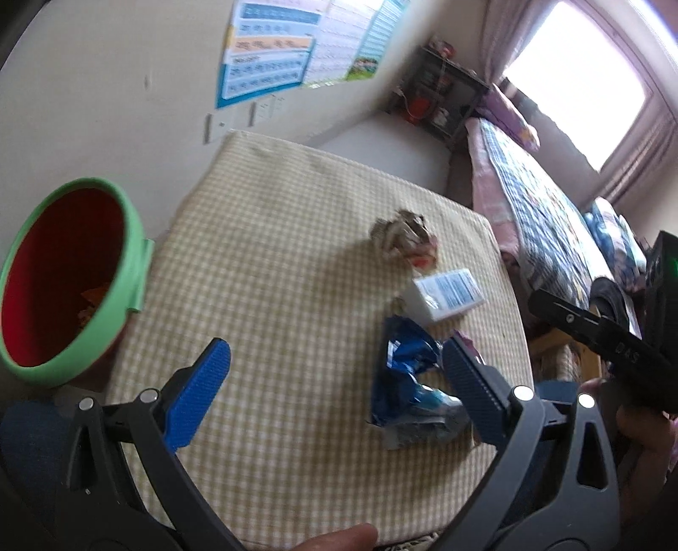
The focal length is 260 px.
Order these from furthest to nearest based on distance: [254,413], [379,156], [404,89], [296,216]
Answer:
[404,89] → [379,156] → [296,216] → [254,413]

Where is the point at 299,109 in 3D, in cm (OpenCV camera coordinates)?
(-14.6, -61.2, 88.0)

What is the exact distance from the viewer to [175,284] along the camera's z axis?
21.6 cm

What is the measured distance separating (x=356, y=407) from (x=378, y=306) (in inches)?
4.56

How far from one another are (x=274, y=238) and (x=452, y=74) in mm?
2492

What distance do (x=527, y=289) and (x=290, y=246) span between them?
0.490 metres

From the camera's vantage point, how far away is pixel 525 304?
49.8cm

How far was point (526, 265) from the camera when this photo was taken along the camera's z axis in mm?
425

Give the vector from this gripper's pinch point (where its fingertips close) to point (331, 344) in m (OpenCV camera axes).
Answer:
(-0.006, 0.041, 0.113)

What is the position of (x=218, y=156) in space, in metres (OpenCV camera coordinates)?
(-0.179, -0.166, 0.339)

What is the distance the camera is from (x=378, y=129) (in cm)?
169.9

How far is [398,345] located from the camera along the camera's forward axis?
234mm

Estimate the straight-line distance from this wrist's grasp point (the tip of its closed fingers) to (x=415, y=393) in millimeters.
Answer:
110

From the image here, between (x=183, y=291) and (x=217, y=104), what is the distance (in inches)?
21.16

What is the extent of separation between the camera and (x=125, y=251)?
0.175 meters

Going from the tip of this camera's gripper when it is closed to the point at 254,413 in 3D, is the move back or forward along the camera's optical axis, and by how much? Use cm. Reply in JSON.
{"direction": "forward", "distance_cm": 5.3}

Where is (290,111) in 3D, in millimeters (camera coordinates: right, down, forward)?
(-173, -568, 828)

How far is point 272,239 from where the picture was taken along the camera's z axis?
28.7cm

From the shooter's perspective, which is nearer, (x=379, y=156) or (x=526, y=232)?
(x=526, y=232)

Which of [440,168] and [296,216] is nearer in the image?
[296,216]

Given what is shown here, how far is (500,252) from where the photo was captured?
46.3 cm

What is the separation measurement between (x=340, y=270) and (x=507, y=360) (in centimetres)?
28.4

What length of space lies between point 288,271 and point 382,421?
0.578 feet

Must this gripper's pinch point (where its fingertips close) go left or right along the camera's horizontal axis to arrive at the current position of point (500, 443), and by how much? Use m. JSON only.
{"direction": "right", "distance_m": 0.049}

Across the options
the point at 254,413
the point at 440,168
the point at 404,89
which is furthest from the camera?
the point at 404,89

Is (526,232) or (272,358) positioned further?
(526,232)

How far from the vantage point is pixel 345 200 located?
36.8 centimetres
